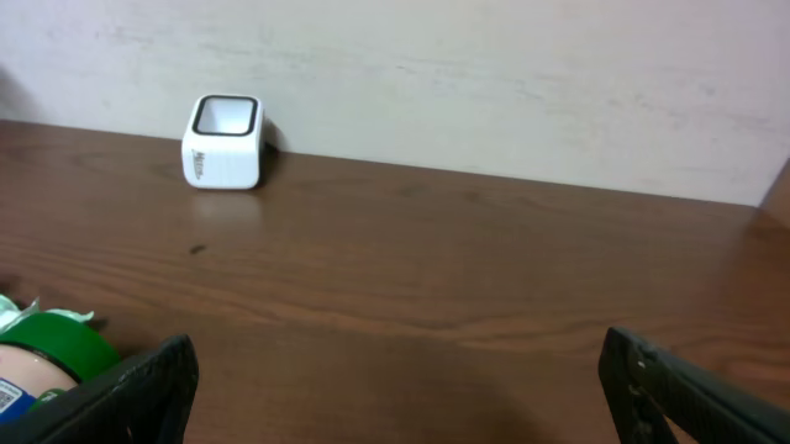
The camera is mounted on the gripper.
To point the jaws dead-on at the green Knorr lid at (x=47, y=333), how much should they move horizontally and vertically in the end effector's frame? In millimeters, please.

Move the gripper 185 millimeters to the left and 73 millimeters down.

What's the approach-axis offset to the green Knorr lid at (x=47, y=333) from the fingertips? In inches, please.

Roughly 3.7 inches ahead of the tips.

